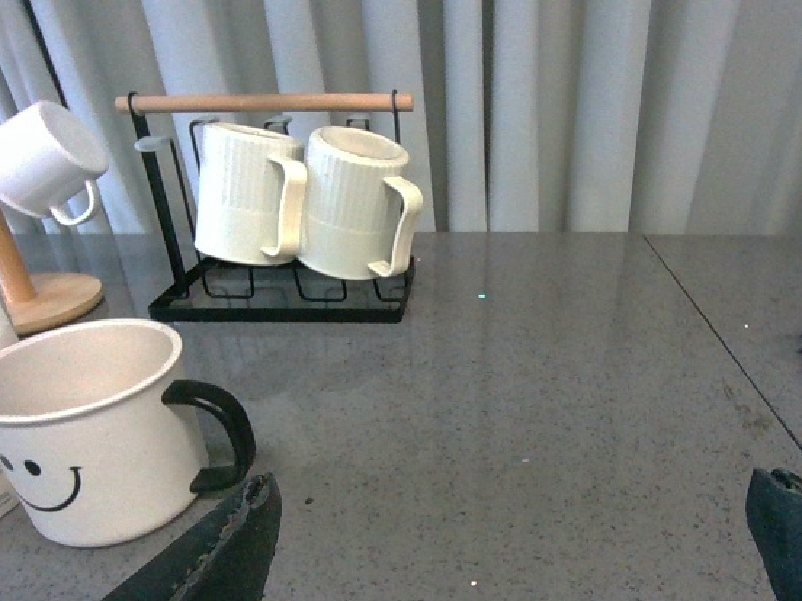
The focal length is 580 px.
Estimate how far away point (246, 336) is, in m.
0.48
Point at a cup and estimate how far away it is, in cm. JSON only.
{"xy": [86, 427], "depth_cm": 24.8}
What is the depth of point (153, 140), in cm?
43.8
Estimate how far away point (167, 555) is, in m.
0.08
